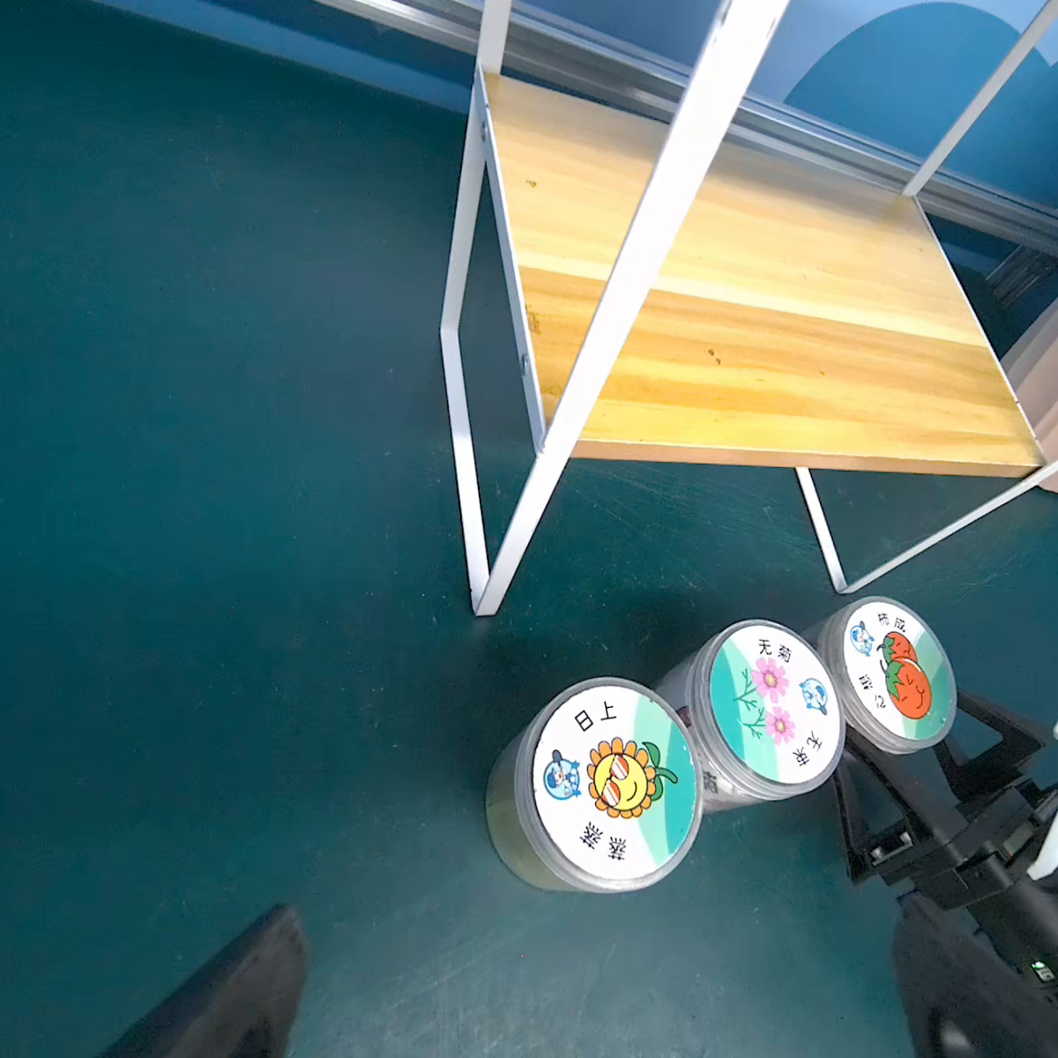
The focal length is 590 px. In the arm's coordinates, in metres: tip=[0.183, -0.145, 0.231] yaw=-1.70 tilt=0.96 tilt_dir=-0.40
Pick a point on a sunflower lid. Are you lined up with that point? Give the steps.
Sunflower lid: at (613, 755)
Where the gripper would land if it went straight down: (439, 877)
Offset right in the picture ≈ 0.057 m
Offset up in the picture ≈ 0.044 m
Picture right, in the arm's axes = (cos(yaw), sin(yaw)) = (cos(-1.70), sin(-1.70)) = (-0.129, -0.992)
Picture up, in the arm's axes = (-sin(yaw), cos(yaw)) = (0.992, -0.129)
Move = offset right × picture right + offset up × picture up = 0.057 × (-0.129, -0.992) + 0.044 × (0.992, -0.129) = (0.036, -0.062) m
Target = tip + move = (0.183, -0.145) + (0.036, -0.062) = (0.219, -0.207) m
Distance to move = √(0.036² + (-0.062)²) = 0.072 m
Lined up (within 0.02 m)? 0.072 ≥ 0.02, so no
